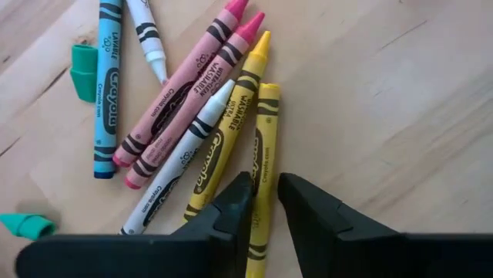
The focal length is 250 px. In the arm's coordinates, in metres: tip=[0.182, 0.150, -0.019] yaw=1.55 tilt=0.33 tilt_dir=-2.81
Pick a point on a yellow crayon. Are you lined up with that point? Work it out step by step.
Yellow crayon: pixel (262, 174)
Going straight down, the gripper lands at: (271, 184)
Gap right in the picture: about -0.003 m
Gap up in the picture: about 0.007 m
Picture right, in the arm's axes = (cos(yaw), sin(yaw)) = (cos(1.55), sin(1.55)) = (0.021, 1.000)
Picture up, in the arm's axes = (-sin(yaw), cos(yaw)) = (-1.000, 0.021)
Move = gap right * picture right + gap up * picture up = -0.003 * (0.021, 1.000) + 0.007 * (-1.000, 0.021) = (-0.007, -0.003) m
New position = tip + move = (0.182, 0.150) + (-0.007, -0.003) = (0.175, 0.147) m
Distance to move = sqrt((-0.007)^2 + (-0.003)^2) = 0.008 m
Lined up (within 0.02 m)? 0.008 < 0.02, so yes
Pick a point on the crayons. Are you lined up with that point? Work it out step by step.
Crayons: pixel (185, 123)
Going straight down, the gripper lands at: (271, 184)
Gap right in the picture: about -0.035 m
Gap up in the picture: about 0.027 m
Picture right, in the arm's axes = (cos(yaw), sin(yaw)) = (cos(1.55), sin(1.55)) = (0.021, 1.000)
Picture up, in the arm's axes = (-sin(yaw), cos(yaw)) = (-1.000, 0.021)
Move = gap right * picture right + gap up * picture up = -0.035 * (0.021, 1.000) + 0.027 * (-1.000, 0.021) = (-0.028, -0.034) m
New position = tip + move = (0.182, 0.150) + (-0.028, -0.034) = (0.154, 0.116) m
Distance to move = sqrt((-0.028)^2 + (-0.034)^2) = 0.044 m
Lined up (within 0.02 m)? 0.044 >= 0.02, so no
